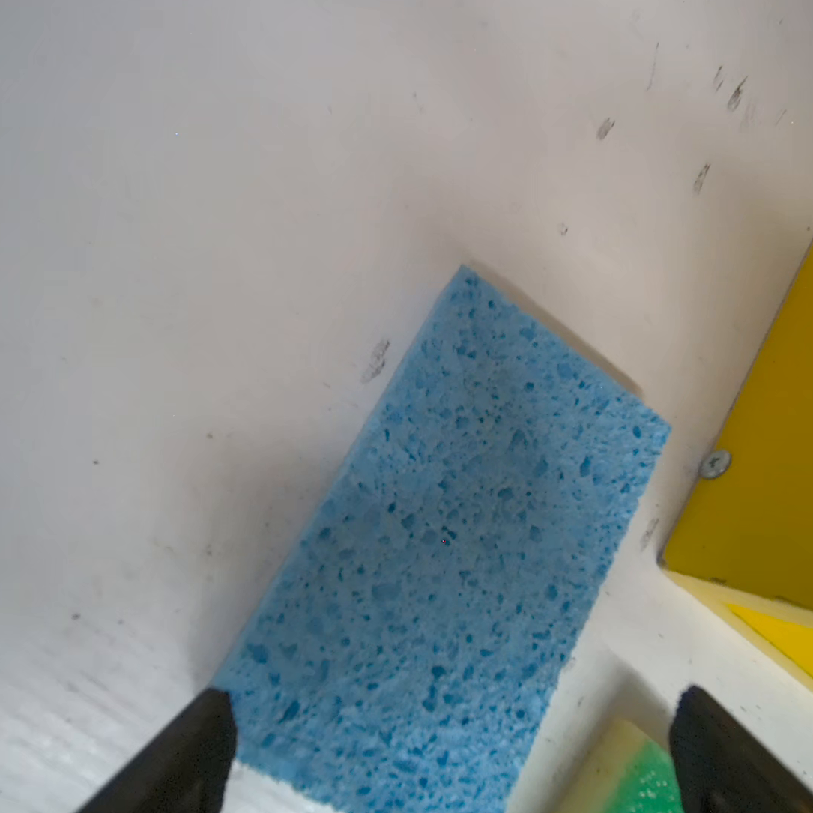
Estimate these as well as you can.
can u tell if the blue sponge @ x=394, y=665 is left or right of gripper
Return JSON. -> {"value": "left"}
